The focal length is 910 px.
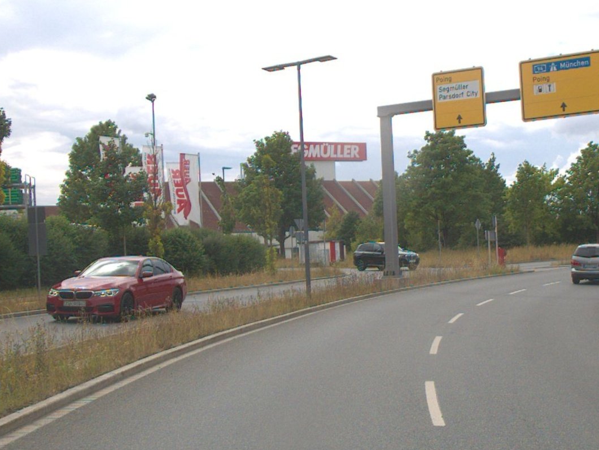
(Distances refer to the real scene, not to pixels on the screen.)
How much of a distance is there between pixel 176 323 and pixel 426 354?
5236 millimetres

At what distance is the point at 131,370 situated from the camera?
1137cm

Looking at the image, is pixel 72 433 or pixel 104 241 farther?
pixel 104 241

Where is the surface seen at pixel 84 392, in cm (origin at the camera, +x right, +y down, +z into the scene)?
(-228, 170, 974)

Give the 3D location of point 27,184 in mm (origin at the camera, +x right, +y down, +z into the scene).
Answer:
(-16211, -2302, 55267)

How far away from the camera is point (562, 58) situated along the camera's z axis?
32176 millimetres

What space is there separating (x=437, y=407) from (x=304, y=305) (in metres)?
15.6

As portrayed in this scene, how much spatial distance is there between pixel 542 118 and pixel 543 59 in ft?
6.58

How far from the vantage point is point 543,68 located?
3245cm

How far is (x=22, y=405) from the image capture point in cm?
875

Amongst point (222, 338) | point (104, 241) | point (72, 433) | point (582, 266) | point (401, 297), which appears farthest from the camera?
point (104, 241)

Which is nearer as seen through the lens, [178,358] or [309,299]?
[178,358]

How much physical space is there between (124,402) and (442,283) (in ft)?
93.4

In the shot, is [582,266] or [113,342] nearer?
[113,342]

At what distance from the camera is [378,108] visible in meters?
35.4

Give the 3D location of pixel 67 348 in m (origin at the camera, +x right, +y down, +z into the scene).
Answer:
(-3.05, 1.55, 12.10)

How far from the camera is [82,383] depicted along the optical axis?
34.0 ft

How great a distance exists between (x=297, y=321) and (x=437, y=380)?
9082mm

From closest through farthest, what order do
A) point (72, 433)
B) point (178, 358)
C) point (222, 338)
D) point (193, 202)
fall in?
point (72, 433), point (178, 358), point (222, 338), point (193, 202)

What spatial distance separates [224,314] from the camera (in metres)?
18.5

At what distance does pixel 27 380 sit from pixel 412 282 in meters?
25.8

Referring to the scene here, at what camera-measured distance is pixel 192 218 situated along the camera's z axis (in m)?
55.9

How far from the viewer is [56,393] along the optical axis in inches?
376
